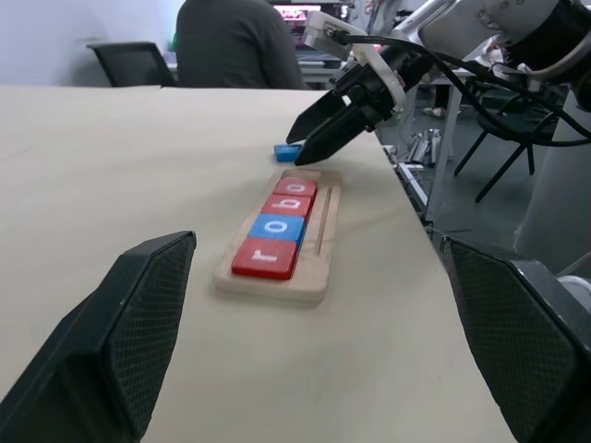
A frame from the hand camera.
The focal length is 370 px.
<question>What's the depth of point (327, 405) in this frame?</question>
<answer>Roughly 5.4 in</answer>
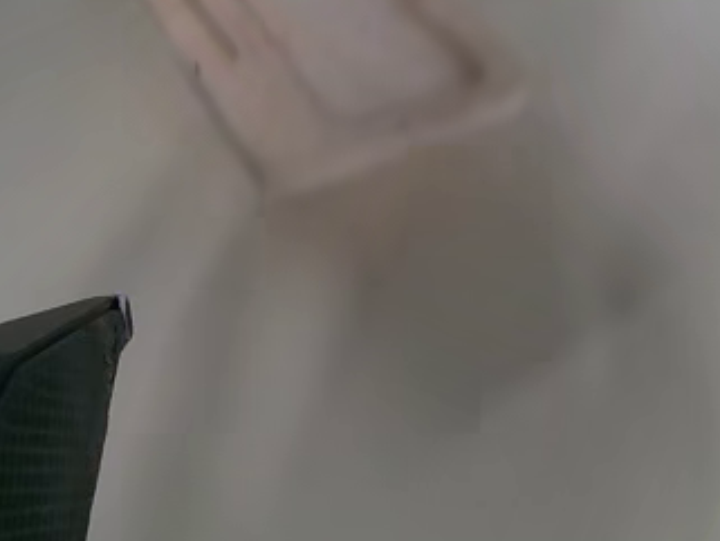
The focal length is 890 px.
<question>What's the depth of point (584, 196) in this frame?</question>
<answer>Roughly 7.8 in</answer>
